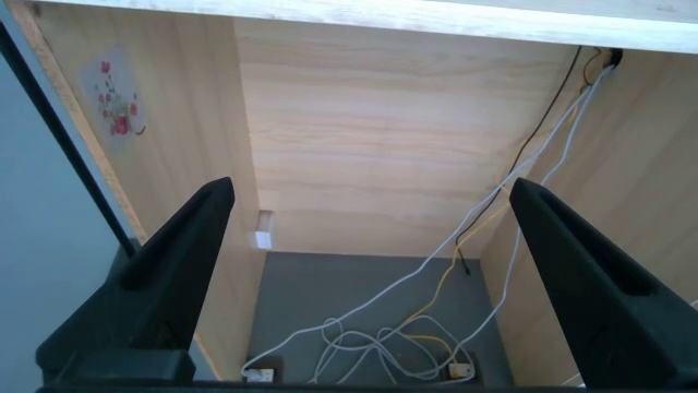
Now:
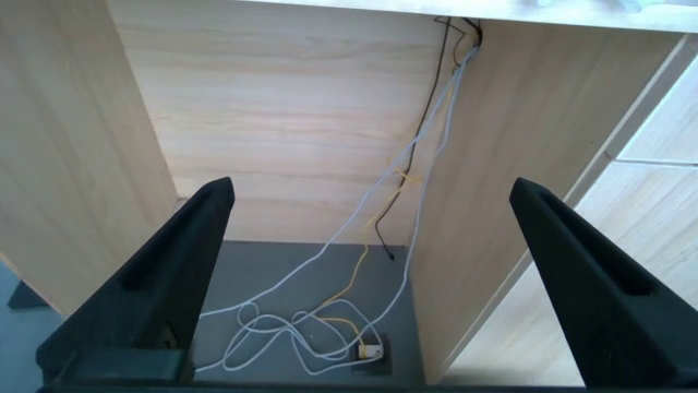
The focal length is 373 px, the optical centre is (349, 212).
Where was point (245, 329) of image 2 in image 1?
[332, 346]
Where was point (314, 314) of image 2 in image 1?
[399, 331]
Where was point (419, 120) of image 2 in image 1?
[525, 136]
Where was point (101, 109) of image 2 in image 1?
[227, 127]
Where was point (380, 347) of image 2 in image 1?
[470, 366]
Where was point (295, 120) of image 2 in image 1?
[398, 135]
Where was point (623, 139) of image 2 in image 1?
out of view
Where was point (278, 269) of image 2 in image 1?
[355, 284]
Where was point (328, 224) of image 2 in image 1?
[405, 238]
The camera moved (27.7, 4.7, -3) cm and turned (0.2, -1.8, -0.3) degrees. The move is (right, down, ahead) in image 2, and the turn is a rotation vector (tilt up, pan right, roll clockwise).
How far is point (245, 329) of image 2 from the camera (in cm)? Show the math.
Match in image 1: (332, 346)
Lens distortion: small
Without the rotation = (332, 346) rotated by (-0.2, 1.8, 0.3) degrees = (343, 347)
Disparity in x = 343 - 245 = 98 px
Pixels from centre = 343 - 349 = -6 px
Depth = (focal length · move right - pixels from centre · move ahead) / disparity = (373 · 27.7 - (-6) · (-3)) / 98 = (10332.1 - 18) / 98 = 10314.1 / 98 = 105.2 cm
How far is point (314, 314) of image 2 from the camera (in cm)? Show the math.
Match in image 1: (399, 331)
Lens distortion: small
Without the rotation = (399, 331) rotated by (-0.2, 1.8, 0.3) degrees = (410, 333)
Disparity in x = 410 - 314 = 96 px
Pixels from centre = 410 - 349 = 61 px
Depth = (focal length · move right - pixels from centre · move ahead) / disparity = (373 · 27.7 - 61 · (-3)) / 96 = (10332.1 - (-183)) / 96 = 10515.1 / 96 = 109.5 cm
